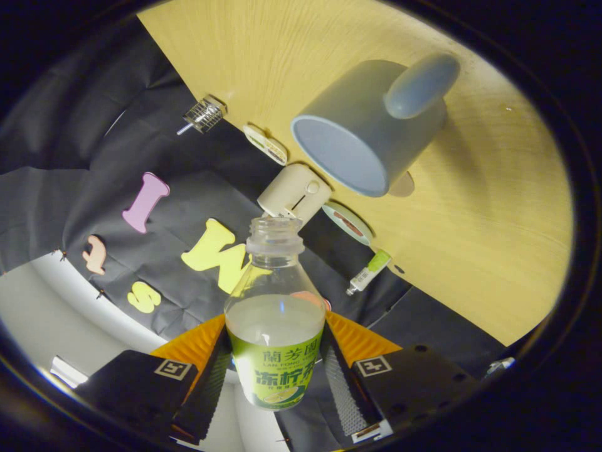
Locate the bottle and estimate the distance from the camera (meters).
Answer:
(275, 326), 0.095 meters

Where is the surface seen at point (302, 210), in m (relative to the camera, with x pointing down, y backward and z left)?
(-0.042, -0.485, -0.004)

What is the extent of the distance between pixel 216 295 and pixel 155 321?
429 mm

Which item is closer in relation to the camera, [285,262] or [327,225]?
[285,262]

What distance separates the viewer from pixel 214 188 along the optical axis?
716mm

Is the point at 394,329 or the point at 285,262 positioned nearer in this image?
the point at 285,262

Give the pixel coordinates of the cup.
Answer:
(370, 134)

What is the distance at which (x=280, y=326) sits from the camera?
95 millimetres

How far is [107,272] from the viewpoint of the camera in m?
0.64

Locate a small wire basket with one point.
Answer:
(205, 113)

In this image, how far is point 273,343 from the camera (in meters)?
0.09

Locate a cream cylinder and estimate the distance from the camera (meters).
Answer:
(295, 192), 0.469 meters

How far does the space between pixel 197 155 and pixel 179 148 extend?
9.6 centimetres

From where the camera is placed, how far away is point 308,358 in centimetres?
10.2

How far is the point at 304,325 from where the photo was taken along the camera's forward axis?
100 millimetres

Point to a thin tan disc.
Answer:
(404,185)

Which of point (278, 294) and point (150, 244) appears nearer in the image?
point (278, 294)

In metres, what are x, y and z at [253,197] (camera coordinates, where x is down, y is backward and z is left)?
(-0.126, -0.752, 0.179)

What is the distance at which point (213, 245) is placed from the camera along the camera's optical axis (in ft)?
2.56

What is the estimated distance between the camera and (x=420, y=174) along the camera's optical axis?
0.23 meters

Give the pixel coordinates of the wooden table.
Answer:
(484, 238)

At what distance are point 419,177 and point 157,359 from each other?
0.33 metres
